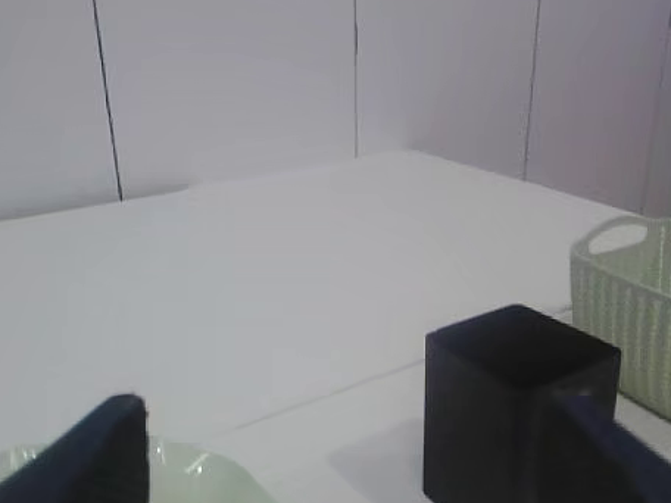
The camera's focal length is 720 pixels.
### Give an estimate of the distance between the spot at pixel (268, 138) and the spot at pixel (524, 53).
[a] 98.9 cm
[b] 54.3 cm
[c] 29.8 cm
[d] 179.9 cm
b

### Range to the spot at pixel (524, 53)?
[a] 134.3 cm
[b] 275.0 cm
a

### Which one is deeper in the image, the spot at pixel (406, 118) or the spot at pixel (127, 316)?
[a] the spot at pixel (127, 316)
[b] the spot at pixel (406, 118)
b

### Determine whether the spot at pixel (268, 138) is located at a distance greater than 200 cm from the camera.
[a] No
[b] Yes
a

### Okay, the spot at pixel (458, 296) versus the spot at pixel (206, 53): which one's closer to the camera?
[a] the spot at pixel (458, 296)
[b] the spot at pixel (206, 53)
a

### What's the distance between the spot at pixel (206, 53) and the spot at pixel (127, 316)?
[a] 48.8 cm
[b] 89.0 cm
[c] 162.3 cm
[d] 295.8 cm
a

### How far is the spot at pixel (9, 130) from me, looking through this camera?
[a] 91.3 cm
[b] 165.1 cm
a

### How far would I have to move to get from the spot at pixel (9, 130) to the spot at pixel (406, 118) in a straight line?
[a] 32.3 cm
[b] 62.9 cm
b

